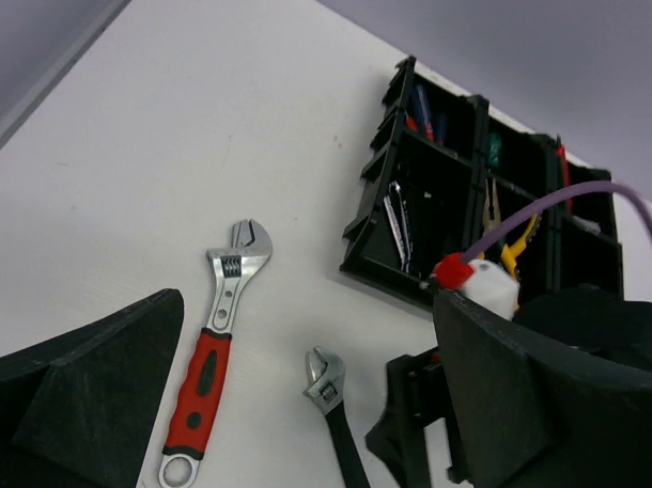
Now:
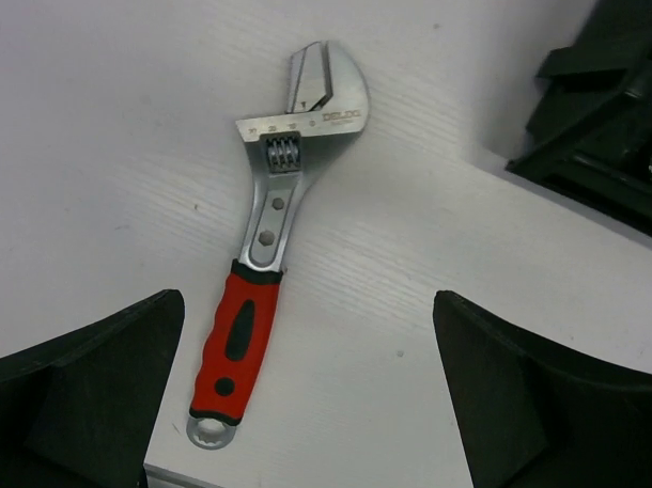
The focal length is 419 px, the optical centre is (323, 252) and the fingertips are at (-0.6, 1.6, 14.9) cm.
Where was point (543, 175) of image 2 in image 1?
[356, 268]
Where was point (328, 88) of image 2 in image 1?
[253, 237]
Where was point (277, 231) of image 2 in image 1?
[228, 309]
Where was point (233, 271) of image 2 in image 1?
[203, 332]
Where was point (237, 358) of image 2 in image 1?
[205, 394]
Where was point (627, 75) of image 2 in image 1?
[369, 217]
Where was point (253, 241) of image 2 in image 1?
[215, 315]
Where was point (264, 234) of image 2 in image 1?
[221, 311]
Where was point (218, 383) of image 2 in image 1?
[189, 418]
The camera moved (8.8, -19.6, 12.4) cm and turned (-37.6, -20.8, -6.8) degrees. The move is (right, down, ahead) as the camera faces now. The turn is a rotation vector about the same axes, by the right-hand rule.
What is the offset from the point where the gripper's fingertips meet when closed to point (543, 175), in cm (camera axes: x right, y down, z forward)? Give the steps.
Match in image 1: (356, 268)
Lens distortion: small
Without the rotation = (356, 268) rotated by (37.6, 20.8, 6.8) degrees = (575, -49)
Shift in y = -49 − 175 = -224 px
Pixels from centre = -49 − 252 = -301 px
Depth = (focal length × move down − pixels from centre × move ahead) ÷ shift = (419 × (-19.6) − (-301) × 12.4) ÷ (-224) = (-8212.4 − (-3732.4)) ÷ (-224) = -4480 ÷ (-224) = 20.0 cm
Right of the camera = (x − centre x) × depth ÷ focal length = (543 − 323) × 20.0 ÷ 419 = 10.5 cm
Down from the camera = (y − centre y) × depth ÷ focal length = (175 − 252) × 20.0 ÷ 419 = -3.7 cm
From the fingertips = (right, down, depth) − fingertips = (10.5, -3.7, 20.0) − (-0.6, 1.6, 14.9) = (11.1, -5.3, 5.1) cm
Between the fingers? no
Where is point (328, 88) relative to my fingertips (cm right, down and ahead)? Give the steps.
Match in image 1: (253, 237)
Lens distortion: small
Without the rotation = (253, 237) rotated by (37.6, 20.8, 6.8) degrees = (439, -101)
Shift in y = -101 − 88 = -189 px
Pixels from centre = -101 − 252 = -353 px
Depth = (focal length × move down − pixels from centre × move ahead) ÷ shift = (419 × (-19.6) − (-353) × 12.4) ÷ (-189) = (-8212.4 − (-4377.2)) ÷ (-189) = -3835.2 ÷ (-189) = 20.3 cm
Right of the camera = (x − centre x) × depth ÷ focal length = (328 − 323) × 20.3 ÷ 419 = 0.2 cm
Down from the camera = (y − centre y) × depth ÷ focal length = (88 − 252) × 20.3 ÷ 419 = -7.9 cm
From the fingertips = (right, down, depth) − fingertips = (0.2, -7.9, 20.3) − (-0.6, 1.6, 14.9) = (0.8, -9.5, 5.4) cm
Between the fingers? no
